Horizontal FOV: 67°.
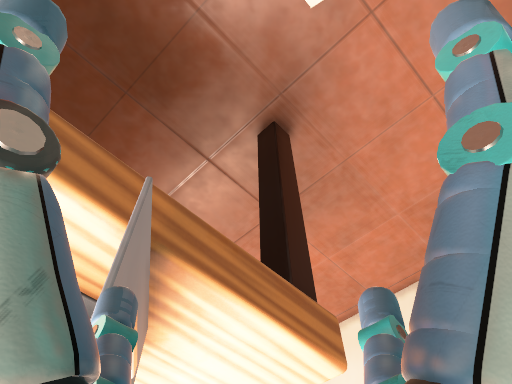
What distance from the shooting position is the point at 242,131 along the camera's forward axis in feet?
3.735

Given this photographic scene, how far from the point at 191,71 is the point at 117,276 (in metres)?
0.858

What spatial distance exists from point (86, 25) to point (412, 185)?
1048 mm

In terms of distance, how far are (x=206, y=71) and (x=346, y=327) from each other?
1198 millimetres

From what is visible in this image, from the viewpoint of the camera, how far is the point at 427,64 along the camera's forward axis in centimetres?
102.8

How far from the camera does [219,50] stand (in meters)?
1.002

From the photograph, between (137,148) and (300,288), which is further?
(137,148)

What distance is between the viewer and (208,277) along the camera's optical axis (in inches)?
18.04

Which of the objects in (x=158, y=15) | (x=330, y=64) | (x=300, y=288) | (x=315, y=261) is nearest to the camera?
(x=300, y=288)

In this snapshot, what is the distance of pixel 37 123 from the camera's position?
2.54 inches

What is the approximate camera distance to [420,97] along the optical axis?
108.2cm

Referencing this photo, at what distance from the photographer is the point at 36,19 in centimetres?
8.2

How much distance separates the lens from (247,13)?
37.43 inches

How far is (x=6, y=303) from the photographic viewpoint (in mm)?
45

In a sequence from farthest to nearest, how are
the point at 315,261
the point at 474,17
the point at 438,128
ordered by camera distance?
the point at 315,261 > the point at 438,128 > the point at 474,17

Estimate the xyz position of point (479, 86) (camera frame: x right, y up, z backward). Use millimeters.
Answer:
(39, 19, -69)

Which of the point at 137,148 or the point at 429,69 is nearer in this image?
the point at 429,69

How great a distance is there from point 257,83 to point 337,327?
2.234 feet

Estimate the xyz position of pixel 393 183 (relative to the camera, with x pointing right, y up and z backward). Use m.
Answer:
(0.443, 0.027, -1.252)

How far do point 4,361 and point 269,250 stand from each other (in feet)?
2.288

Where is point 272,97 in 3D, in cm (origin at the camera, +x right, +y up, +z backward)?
(4.6, 26.2, -107.8)

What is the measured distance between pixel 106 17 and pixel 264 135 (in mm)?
496

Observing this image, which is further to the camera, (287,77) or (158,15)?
(287,77)
